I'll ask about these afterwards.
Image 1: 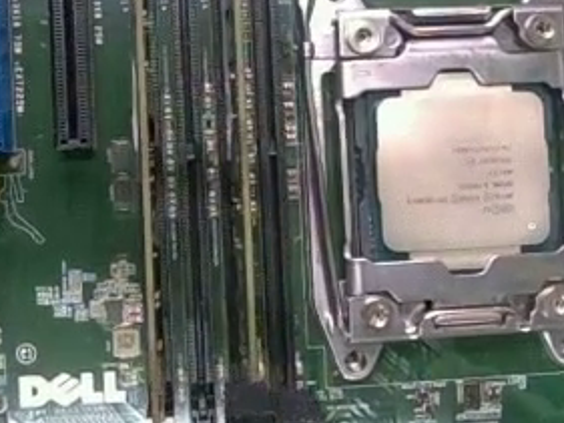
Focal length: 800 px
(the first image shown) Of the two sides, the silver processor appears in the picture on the right.
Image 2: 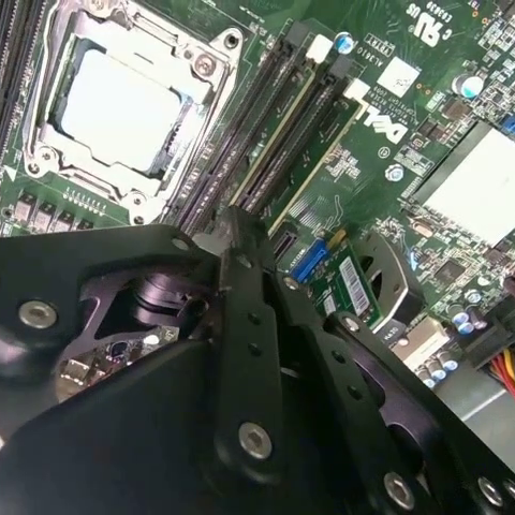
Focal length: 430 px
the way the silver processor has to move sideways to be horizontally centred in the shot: right.
